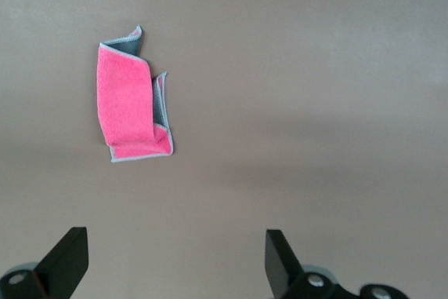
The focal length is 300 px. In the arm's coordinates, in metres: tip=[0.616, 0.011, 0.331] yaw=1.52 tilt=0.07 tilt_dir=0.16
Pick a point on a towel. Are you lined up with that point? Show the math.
Towel: at (131, 103)
Going straight down, the gripper lands at: (187, 123)
Error right in the picture ≈ -0.083 m
Error up in the picture ≈ 0.037 m
Picture right, in the arm's axes = (cos(yaw), sin(yaw)) = (cos(1.52), sin(1.52)) = (0.051, 0.999)
Picture up, in the arm's axes = (-sin(yaw), cos(yaw)) = (-0.999, 0.051)
Move = error right * picture right + error up * picture up = -0.083 * (0.051, 0.999) + 0.037 * (-0.999, 0.051) = (-0.041, -0.081) m
New position = tip + move = (0.616, 0.011) + (-0.041, -0.081) = (0.575, -0.070) m
Distance to move = sqrt((-0.041)^2 + (-0.081)^2) = 0.091 m
Lined up (within 0.02 m)? 0.091 >= 0.02, so no
